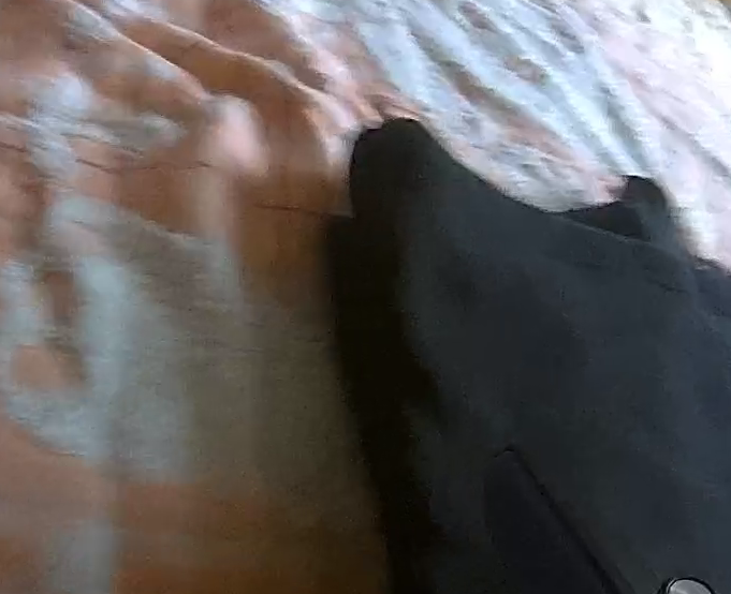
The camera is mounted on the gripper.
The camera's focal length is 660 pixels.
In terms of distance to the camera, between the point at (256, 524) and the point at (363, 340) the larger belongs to the point at (363, 340).
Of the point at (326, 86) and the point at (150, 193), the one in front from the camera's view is the point at (150, 193).
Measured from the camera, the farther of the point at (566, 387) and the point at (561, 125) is the point at (561, 125).
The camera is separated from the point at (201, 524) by 13.3 cm.
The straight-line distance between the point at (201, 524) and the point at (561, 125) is 26.7 cm.
